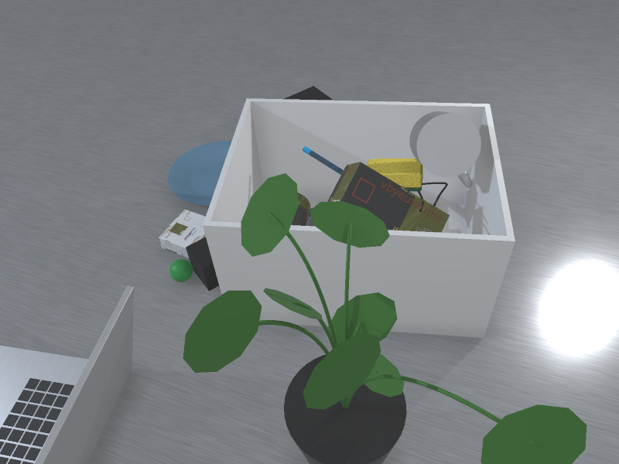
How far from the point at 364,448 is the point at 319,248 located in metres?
0.257

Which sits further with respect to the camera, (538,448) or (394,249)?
(394,249)

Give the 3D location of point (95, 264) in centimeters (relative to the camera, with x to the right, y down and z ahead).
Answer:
(-38.3, 5.8, 98.7)

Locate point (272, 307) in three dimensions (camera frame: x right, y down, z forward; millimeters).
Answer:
(-57, 116, 848)

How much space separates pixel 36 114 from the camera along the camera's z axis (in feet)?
4.360

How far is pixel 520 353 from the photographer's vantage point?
0.821 m

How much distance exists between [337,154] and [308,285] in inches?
11.50

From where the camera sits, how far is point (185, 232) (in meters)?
0.989

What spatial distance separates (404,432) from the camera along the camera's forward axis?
74.8 cm

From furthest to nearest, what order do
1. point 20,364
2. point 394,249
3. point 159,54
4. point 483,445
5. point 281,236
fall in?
point 159,54, point 20,364, point 394,249, point 281,236, point 483,445

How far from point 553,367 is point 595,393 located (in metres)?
0.061

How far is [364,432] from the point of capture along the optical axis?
0.620 meters

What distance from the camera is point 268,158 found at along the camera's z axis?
101.2 cm

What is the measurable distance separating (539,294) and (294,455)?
0.468 metres

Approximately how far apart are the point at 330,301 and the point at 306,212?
0.687 feet

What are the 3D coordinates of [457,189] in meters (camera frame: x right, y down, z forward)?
(0.273, -0.078, 1.014)

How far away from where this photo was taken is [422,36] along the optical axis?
149.3cm

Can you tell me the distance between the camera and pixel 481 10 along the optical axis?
1.580 meters

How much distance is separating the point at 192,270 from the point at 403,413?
455 millimetres

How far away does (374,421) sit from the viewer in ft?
2.059

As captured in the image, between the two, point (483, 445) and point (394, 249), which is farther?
point (394, 249)

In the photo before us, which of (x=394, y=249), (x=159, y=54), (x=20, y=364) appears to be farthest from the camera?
(x=159, y=54)

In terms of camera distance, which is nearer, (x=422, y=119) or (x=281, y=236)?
(x=281, y=236)
